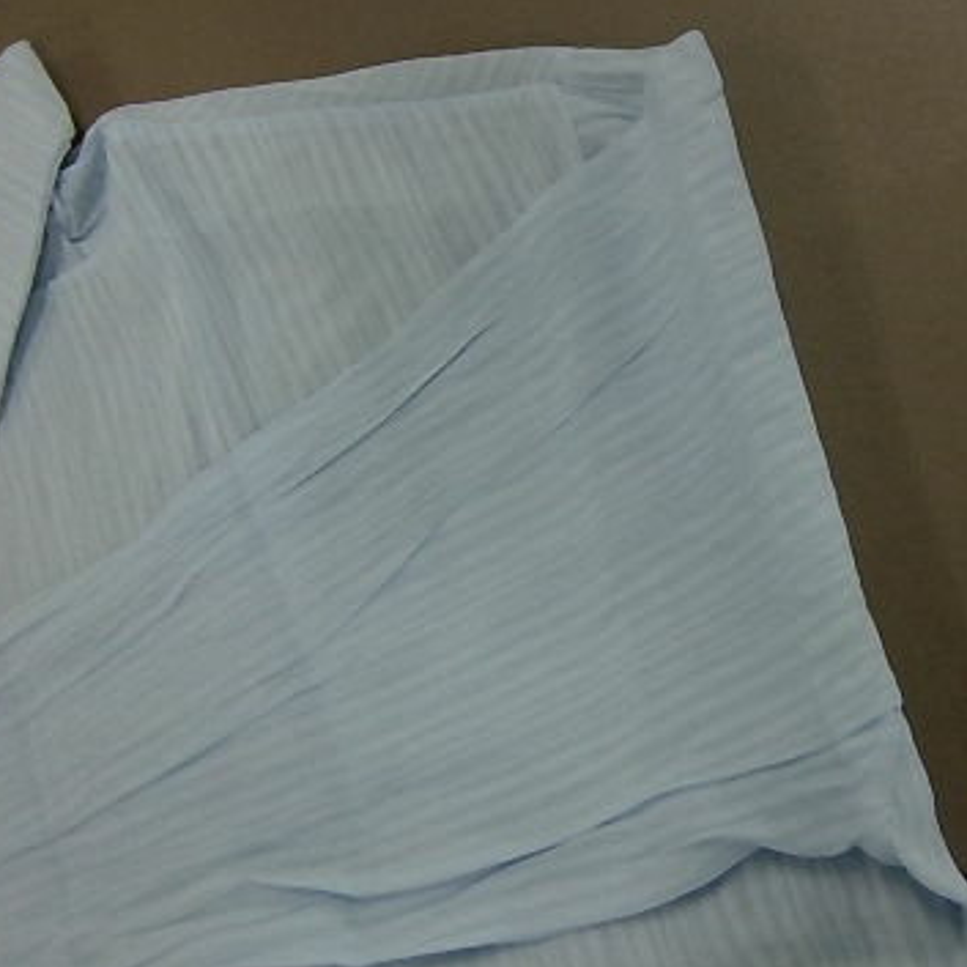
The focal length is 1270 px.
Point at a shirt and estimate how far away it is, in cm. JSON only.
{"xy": [321, 562], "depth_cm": 34.1}
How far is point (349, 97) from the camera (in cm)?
36.4
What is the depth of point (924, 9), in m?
0.316
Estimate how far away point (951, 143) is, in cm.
30.9
